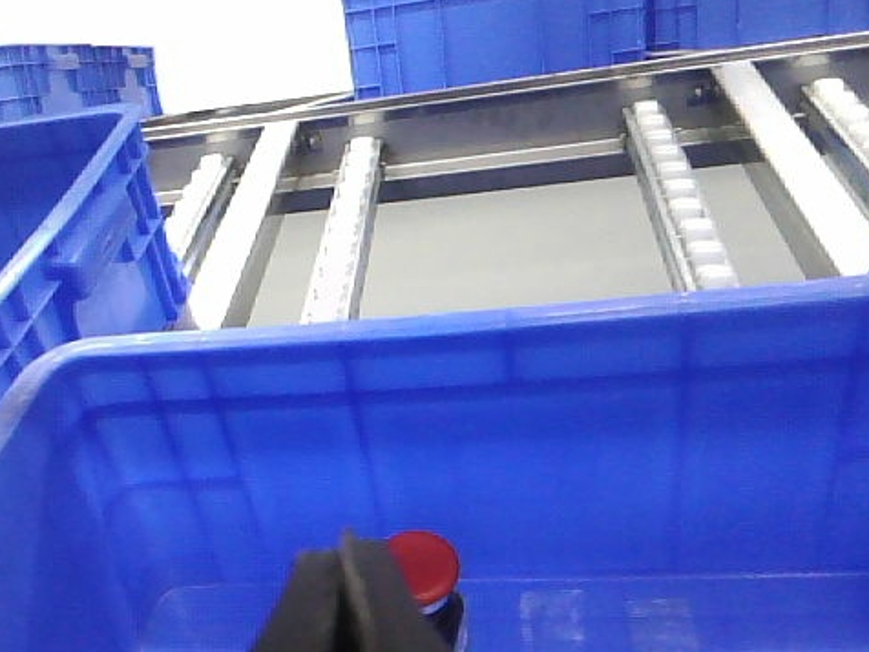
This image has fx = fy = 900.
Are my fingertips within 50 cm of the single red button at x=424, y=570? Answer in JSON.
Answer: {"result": true}
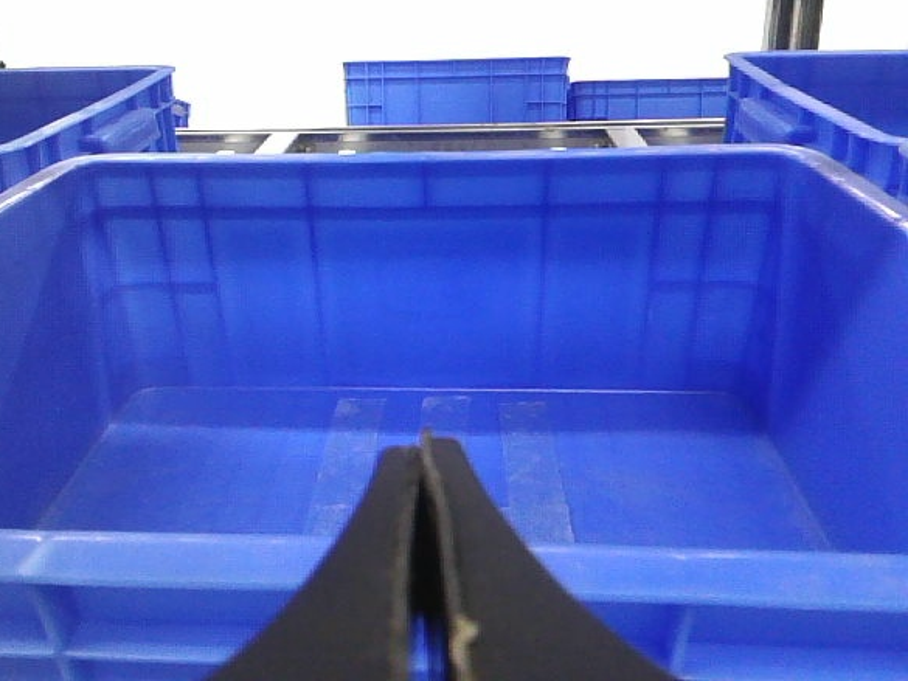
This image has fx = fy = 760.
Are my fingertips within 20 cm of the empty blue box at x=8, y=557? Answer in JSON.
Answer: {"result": true}
